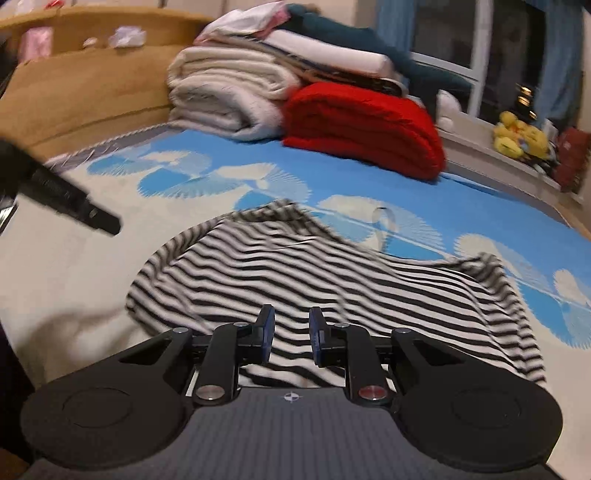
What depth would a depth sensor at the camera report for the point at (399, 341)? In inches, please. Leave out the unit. 3.2
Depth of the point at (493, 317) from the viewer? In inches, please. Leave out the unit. 10.4
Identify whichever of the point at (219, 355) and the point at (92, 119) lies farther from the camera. point at (92, 119)
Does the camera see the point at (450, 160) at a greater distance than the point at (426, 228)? Yes
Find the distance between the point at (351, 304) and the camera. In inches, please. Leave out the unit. 10.8
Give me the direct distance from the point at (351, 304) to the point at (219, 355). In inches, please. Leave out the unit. 8.6
